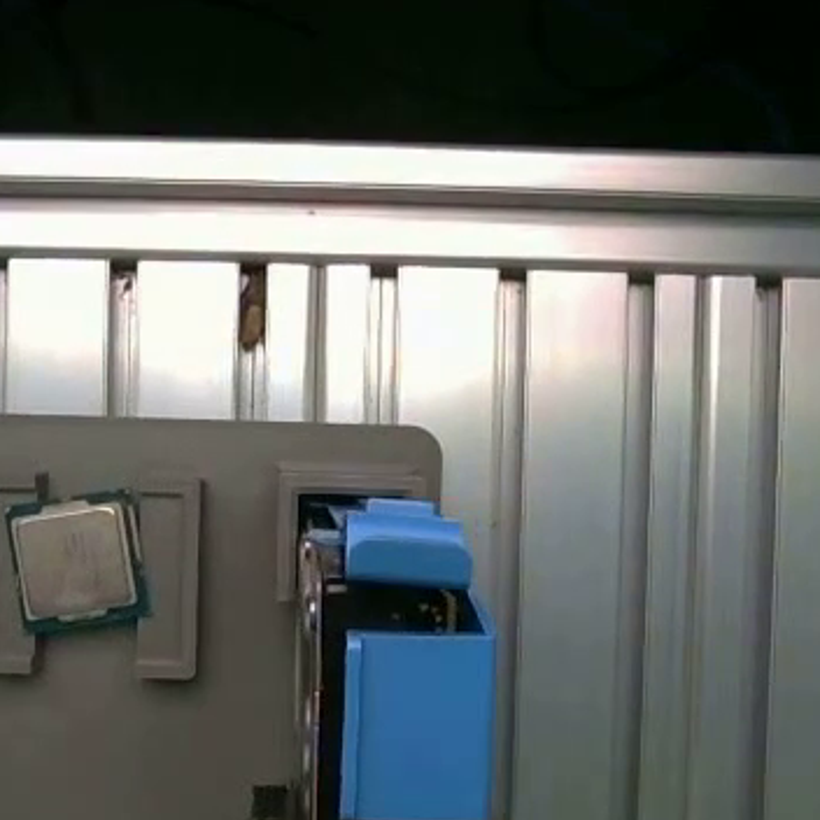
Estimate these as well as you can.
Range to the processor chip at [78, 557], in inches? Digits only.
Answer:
10.3
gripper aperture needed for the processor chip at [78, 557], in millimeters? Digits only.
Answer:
35
